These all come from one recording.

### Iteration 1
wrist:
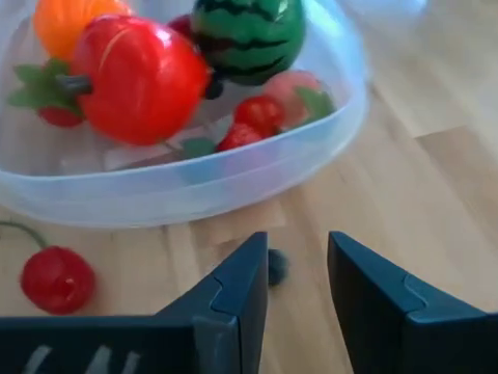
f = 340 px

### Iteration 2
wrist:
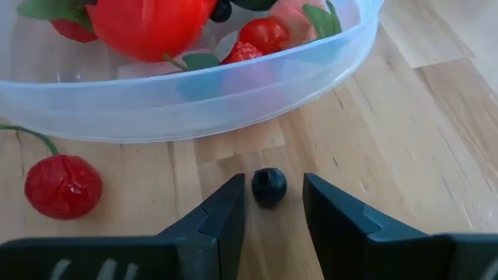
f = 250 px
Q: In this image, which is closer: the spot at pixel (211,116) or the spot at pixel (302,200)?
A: Going with the spot at pixel (211,116).
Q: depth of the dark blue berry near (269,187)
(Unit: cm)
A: It's roughly 10.6 cm from the lens.
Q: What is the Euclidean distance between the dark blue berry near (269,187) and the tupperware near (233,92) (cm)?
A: About 4.4 cm, straight-line.
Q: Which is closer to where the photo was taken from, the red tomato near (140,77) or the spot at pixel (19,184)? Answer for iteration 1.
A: The spot at pixel (19,184), I think.
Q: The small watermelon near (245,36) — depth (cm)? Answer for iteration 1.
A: I'd say 15.6 cm.
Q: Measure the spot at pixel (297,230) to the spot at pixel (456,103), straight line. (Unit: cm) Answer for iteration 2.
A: roughly 11.7 cm
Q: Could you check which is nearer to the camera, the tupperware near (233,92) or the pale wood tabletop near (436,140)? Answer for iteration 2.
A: The nearer one is the tupperware.
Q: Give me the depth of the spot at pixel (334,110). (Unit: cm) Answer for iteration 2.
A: The camera is 13.5 cm from the spot at pixel (334,110).
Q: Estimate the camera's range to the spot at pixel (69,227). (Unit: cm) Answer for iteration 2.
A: 10.5 cm or so.
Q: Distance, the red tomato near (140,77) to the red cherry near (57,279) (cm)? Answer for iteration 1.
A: Roughly 8.3 cm.
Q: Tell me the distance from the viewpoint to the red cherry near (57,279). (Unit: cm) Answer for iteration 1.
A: It's 12.6 cm away.
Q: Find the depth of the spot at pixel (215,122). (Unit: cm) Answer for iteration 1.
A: Roughly 18.6 cm from the viewpoint.
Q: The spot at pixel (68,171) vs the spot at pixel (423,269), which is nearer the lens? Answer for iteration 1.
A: Closer: the spot at pixel (423,269)
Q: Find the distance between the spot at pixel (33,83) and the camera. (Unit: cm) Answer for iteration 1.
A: The depth is 15.7 cm.
